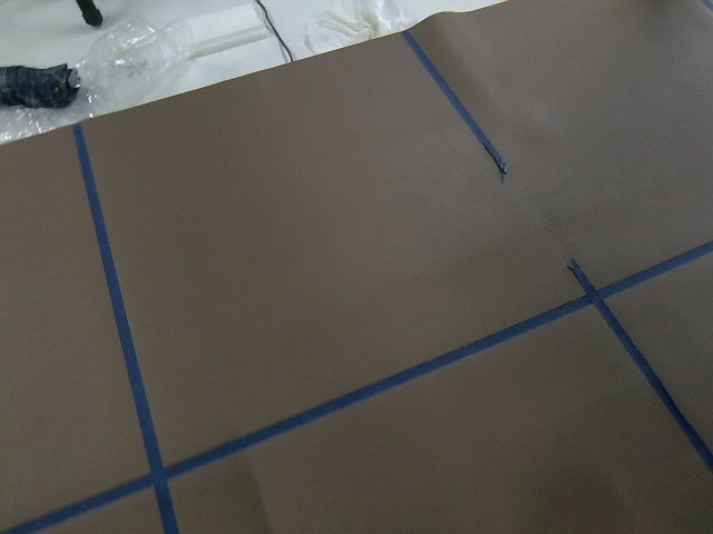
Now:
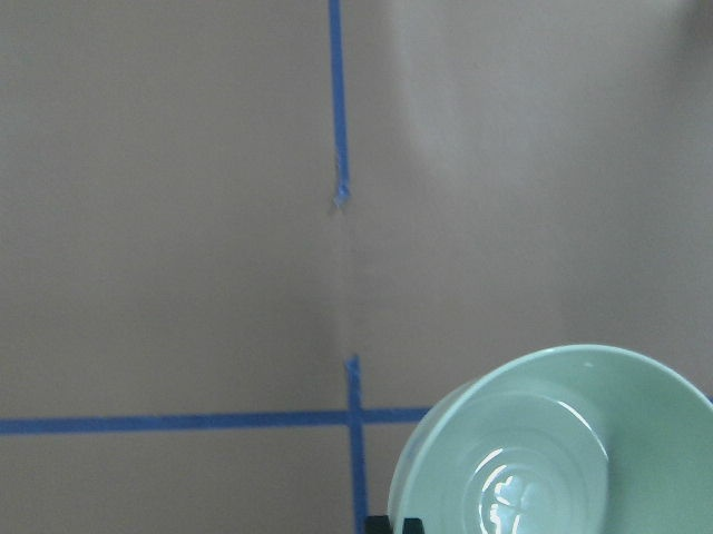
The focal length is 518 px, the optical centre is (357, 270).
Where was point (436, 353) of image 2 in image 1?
[619, 240]
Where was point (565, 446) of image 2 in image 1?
out of view
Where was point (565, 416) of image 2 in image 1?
out of view
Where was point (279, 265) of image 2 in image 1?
[491, 223]
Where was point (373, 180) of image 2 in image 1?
[517, 152]
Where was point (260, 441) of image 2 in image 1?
[547, 333]
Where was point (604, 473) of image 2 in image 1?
out of view
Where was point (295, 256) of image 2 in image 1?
[498, 214]
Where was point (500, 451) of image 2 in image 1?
out of view
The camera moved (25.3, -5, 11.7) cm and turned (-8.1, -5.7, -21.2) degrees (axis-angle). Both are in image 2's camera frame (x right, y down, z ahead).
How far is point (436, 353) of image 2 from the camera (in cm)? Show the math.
Same point in image 1: (619, 240)
Lens distortion: small
Without the rotation = (619, 240) rotated by (8.1, 5.7, 21.2) degrees = (694, 277)
Parallax in x = 694 - 436 = 258 px
Pixels from centre = 694 - 357 = 337 px
Depth = (focal length * move right - pixels from centre * move ahead) / parallax = (518 * 25.3 - 337 * 11.7) / 258 = (13105.4 - 3942.9) / 258 = 9162.5 / 258 = 35.5 cm
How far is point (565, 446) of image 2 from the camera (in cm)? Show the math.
Same point in image 1: out of view, so can't triangulate
Depth: about 21.7 cm
